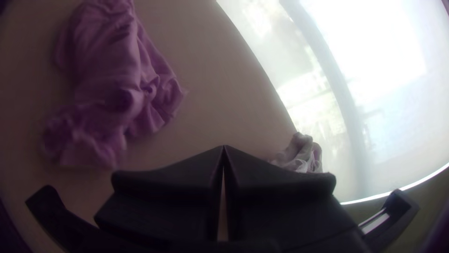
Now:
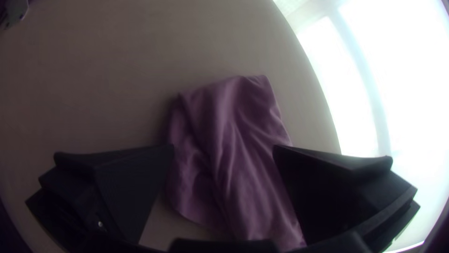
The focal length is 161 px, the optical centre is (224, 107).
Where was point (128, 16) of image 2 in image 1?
out of view
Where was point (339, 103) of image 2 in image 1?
[259, 28]
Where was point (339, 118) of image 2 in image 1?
[263, 41]
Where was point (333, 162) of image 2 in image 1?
on the gripper
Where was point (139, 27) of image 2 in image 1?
out of view
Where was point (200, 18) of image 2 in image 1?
out of view
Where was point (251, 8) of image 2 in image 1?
out of view
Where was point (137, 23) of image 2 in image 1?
out of view
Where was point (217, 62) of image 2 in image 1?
out of view
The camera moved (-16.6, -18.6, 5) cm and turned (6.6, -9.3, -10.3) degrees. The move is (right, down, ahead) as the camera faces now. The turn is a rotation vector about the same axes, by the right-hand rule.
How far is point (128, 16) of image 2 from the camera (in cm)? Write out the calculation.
Match in image 1: out of view, so can't triangulate
Depth ≈ 15.2 cm
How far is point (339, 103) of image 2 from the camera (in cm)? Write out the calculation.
Match in image 1: (259, 28)
Lens distortion: too large to triangulate
Depth ≈ 49.4 cm
